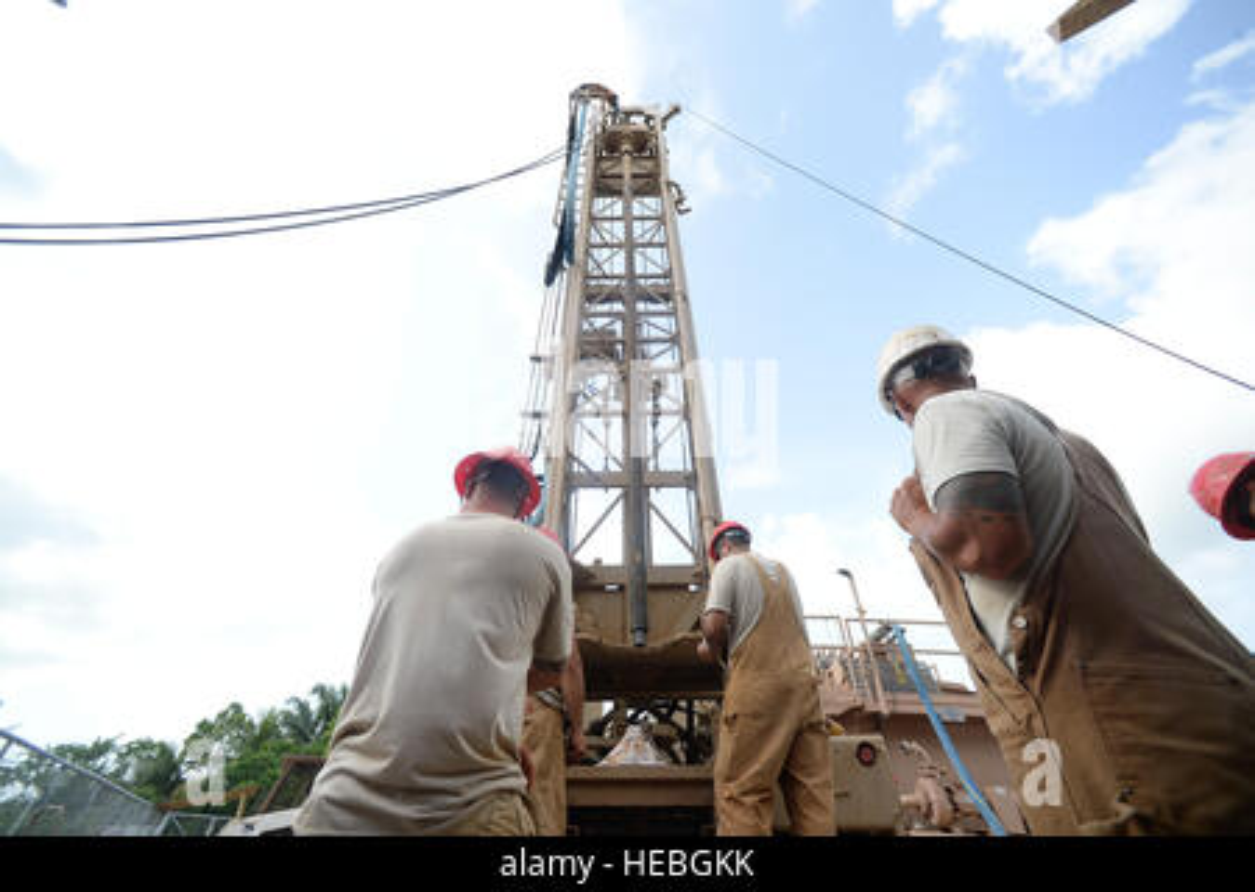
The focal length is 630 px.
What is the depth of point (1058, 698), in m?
1.305
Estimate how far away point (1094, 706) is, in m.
1.256
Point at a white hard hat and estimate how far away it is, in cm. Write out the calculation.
Position in the image: (907, 352)
Edge pixels: (877, 380), (949, 333)
Span in pixels = sqrt((949 - 877)**2 + (380 - 333)**2) = 86 px
Physical span ~ 24.5 cm
Depth = focal length * physical span / span in pixels = 630 * 24.5 / 86 = 179.5 cm
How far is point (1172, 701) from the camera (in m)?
1.198
